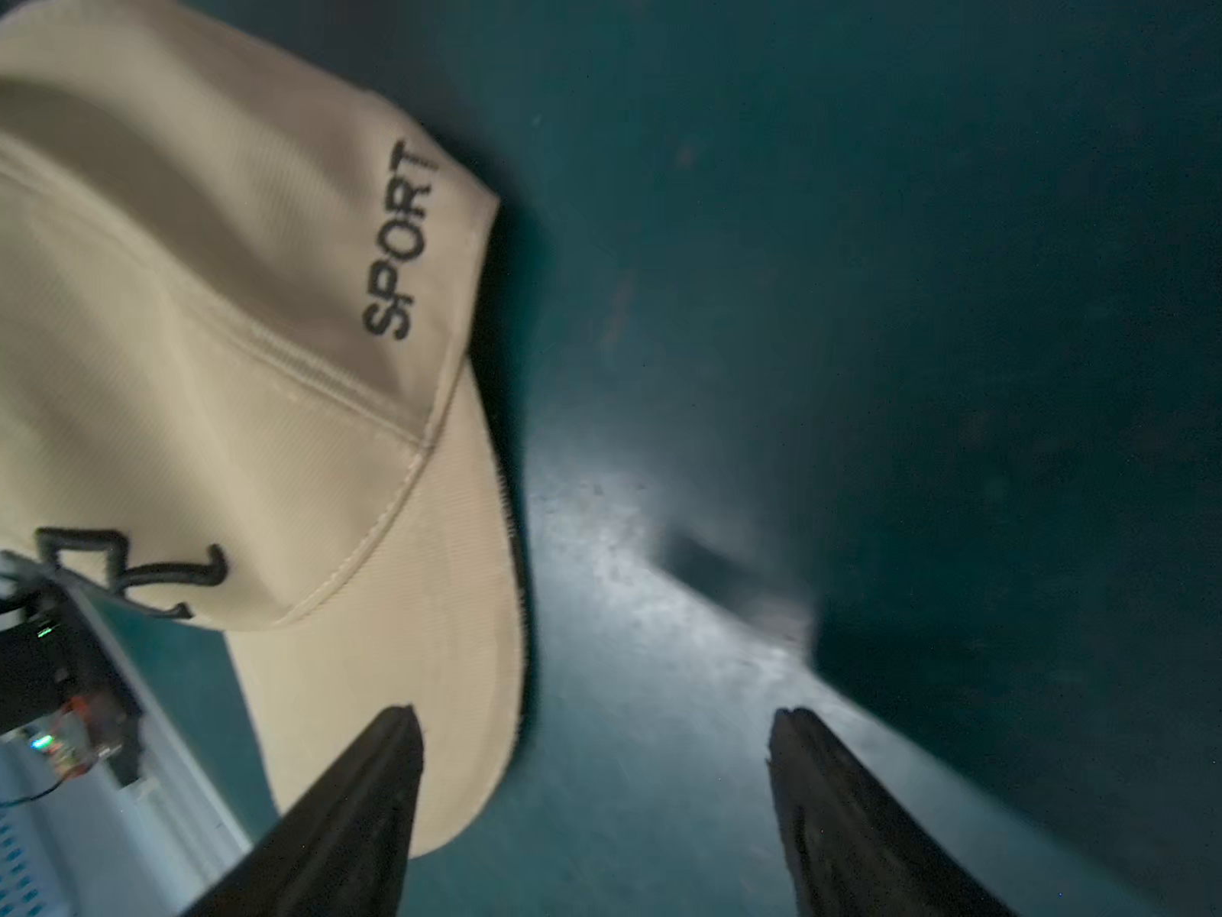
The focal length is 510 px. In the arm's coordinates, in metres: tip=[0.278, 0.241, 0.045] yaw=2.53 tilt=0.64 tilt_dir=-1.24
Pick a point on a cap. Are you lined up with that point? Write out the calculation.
Cap: pixel (152, 317)
Where the gripper would land if lowered straight down: (670, 667)
Gap right in the picture ~ -0.106 m
Gap up in the picture ~ 0.076 m
Picture right, in the arm's axes = (cos(yaw), sin(yaw)) = (cos(2.53), sin(2.53)) = (-0.819, 0.574)
Picture up, in the arm's axes = (-sin(yaw), cos(yaw)) = (-0.574, -0.819)
Move = gap right * picture right + gap up * picture up = -0.106 * (-0.819, 0.574) + 0.076 * (-0.574, -0.819) = (0.043, -0.123) m
Goal = tip + move = (0.278, 0.241) + (0.043, -0.123) = (0.321, 0.118) m
Distance to move = sqrt(0.043**2 + (-0.123)**2) = 0.130 m
Lined up (within 0.02 m)? 0.130 >= 0.02, so no
